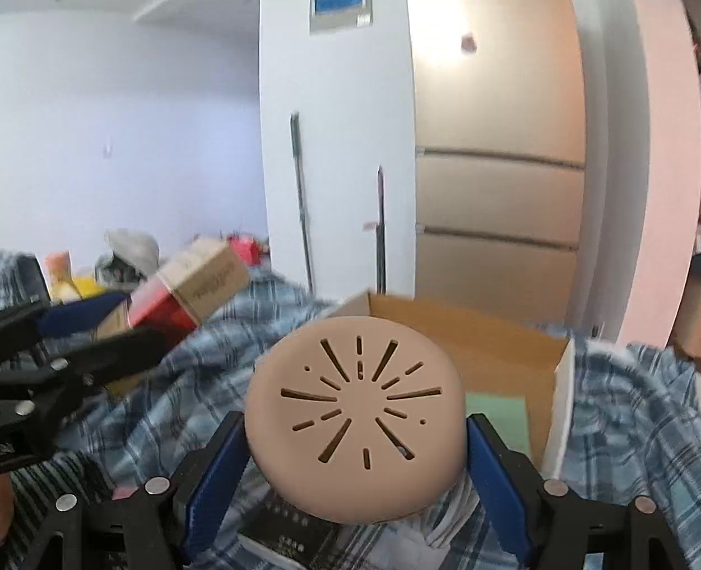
The camera is separated from point (256,119) by 3.32 m.
Point (263,204) and point (256,119) sit about 0.97 m from each other.
The photo places point (312,88) at a depth of 1.54 m.
Point (223,224) and point (648,298) are 3.36 m apart.
In this image, the depth of point (494,183) is roughly 0.93 m.
Measured from the camera, point (223,224) is 3.25 m away.
